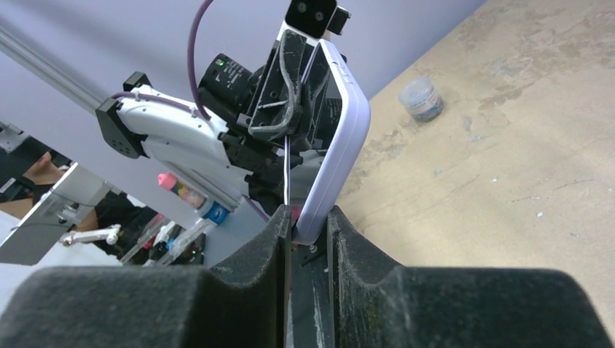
Input: Checking: how far is the surface at <199, 67> from the surface at <32, 119>?
Output: approximately 0.541 metres
Input: quick check: the surface at <109, 186> or the surface at <389, 193> closer to cam?
Output: the surface at <389, 193>
Input: What is the distance between the surface at <109, 186> and the surface at <33, 160>, measured point to point?
Output: approximately 0.226 metres
Input: Say the depth of the surface at <33, 160>.
Output: approximately 1.003 metres
Input: How long would a straight line from the surface at <406, 90> to the surface at <564, 60> be?
Output: approximately 0.215 metres
Input: Who's farther from the camera here, the surface at <199, 67> or the surface at <406, 90>?
Output: the surface at <199, 67>
Input: Which of these two is further from the camera: the surface at <564, 60>, the surface at <32, 119>?
Output: the surface at <32, 119>
